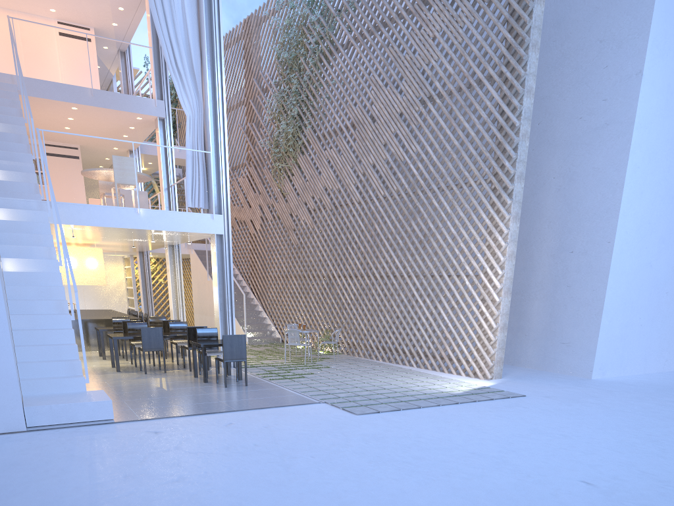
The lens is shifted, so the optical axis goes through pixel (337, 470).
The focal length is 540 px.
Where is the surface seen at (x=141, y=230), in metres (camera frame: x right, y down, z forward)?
(-1.74, -2.14, 4.83)

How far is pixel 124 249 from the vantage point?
759 cm

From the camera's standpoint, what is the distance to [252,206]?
783cm

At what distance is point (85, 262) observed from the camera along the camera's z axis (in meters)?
6.30

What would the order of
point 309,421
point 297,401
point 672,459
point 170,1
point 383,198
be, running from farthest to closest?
point 383,198 > point 170,1 > point 297,401 > point 309,421 > point 672,459

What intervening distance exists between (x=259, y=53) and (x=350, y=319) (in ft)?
12.8

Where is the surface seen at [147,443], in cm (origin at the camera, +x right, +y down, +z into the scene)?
(-100, -15, 286)

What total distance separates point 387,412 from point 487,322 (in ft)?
6.22

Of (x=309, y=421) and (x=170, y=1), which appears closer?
(x=309, y=421)

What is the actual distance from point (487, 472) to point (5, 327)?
256cm

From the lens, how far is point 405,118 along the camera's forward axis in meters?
5.30

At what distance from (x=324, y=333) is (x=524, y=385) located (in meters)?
2.84

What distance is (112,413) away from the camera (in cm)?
327

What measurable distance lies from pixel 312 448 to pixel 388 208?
12.7ft

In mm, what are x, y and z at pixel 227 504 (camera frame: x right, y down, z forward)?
(-422, 128, 2083)

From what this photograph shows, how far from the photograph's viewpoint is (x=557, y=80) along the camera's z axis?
16.5 feet

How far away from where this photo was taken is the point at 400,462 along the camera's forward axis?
262 cm

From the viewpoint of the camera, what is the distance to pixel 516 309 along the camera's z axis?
584cm

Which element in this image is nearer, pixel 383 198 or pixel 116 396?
pixel 116 396

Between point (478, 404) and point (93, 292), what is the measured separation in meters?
8.22

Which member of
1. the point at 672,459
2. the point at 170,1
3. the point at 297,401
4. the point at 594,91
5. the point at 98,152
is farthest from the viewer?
the point at 98,152

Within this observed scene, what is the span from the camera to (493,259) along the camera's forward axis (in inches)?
186
